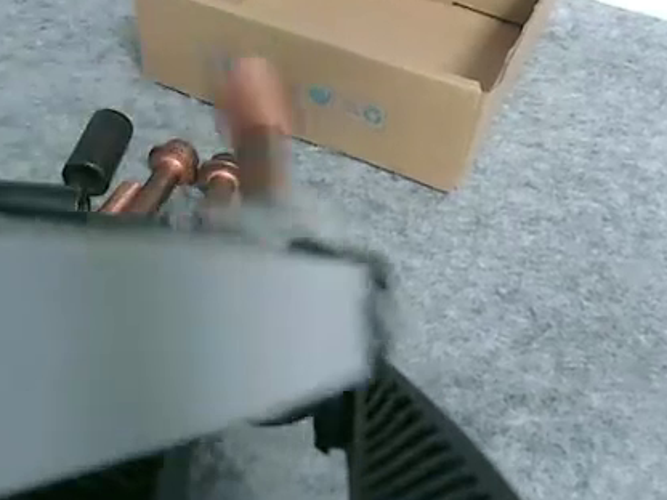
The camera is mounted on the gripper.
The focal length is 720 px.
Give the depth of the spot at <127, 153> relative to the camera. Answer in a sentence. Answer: The distance from the camera to the spot at <127, 153> is 29.3cm.
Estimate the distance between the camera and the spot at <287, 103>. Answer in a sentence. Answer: The z-distance from the camera to the spot at <287, 103> is 29.9cm.
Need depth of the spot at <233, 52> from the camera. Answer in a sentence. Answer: From where the picture was taken, the spot at <233, 52> is about 29.2cm away.
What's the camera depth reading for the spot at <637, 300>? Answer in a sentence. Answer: The spot at <637, 300> is at a depth of 26.7cm.
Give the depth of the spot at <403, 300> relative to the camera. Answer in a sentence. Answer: From the lens, the spot at <403, 300> is about 25.7cm away.
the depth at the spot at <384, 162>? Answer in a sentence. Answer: Looking through the camera, the spot at <384, 162> is about 29.9cm away.
